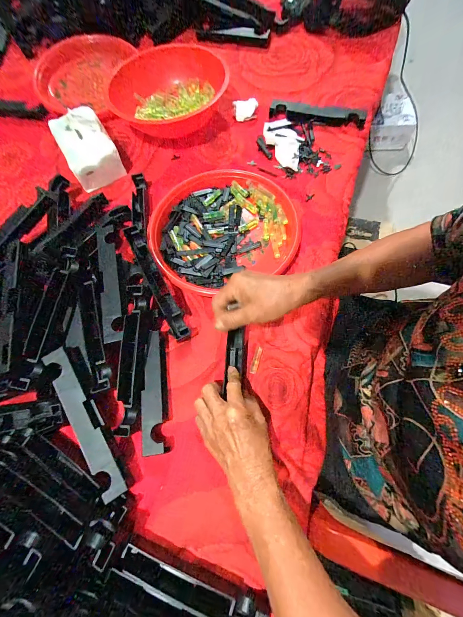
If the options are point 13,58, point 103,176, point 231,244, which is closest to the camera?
point 231,244

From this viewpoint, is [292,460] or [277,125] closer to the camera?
[292,460]

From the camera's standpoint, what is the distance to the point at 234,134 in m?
0.569

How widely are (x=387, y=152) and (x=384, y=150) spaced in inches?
0.85

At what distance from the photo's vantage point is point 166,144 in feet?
1.879

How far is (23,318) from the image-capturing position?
1.157 ft

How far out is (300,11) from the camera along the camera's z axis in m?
0.674

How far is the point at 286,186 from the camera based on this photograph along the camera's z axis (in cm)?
49.9

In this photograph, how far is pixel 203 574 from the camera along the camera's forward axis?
28.8 cm

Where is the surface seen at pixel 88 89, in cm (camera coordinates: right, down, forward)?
(-35.2, -54.1, 64.5)

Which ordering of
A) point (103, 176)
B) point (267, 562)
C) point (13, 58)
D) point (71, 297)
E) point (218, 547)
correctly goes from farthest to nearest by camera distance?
point (13, 58), point (103, 176), point (71, 297), point (218, 547), point (267, 562)

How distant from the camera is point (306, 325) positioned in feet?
1.327

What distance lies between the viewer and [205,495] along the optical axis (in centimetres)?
31.8

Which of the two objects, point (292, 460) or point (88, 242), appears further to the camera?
point (88, 242)

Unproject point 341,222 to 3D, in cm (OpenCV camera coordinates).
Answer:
(19.7, -15.5, 47.1)

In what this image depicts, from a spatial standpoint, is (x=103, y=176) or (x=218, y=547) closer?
(x=218, y=547)

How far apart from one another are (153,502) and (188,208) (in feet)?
1.484

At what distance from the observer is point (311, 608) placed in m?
0.210

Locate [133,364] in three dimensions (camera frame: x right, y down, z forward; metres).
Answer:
(-0.135, 0.077, 0.360)

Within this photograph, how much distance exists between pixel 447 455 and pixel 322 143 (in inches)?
22.20

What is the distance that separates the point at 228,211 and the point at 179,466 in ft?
1.349

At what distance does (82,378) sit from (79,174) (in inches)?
15.39

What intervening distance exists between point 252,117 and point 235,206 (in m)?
0.253
